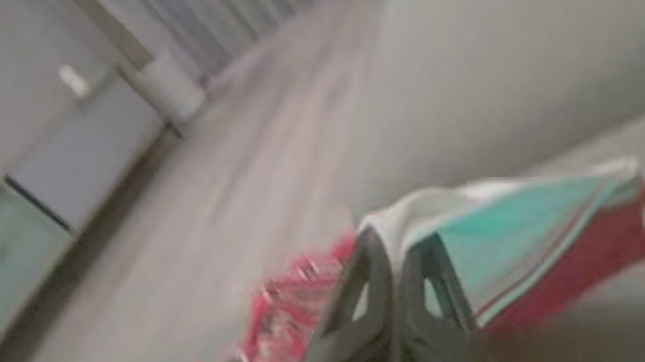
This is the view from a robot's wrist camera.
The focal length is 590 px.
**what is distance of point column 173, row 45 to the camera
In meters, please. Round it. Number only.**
4.10

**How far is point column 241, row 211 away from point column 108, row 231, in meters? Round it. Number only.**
1.22

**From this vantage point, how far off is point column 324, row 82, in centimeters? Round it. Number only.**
228

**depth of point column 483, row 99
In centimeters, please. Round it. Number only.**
55

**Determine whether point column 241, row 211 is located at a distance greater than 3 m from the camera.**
no

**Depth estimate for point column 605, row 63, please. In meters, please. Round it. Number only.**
0.47

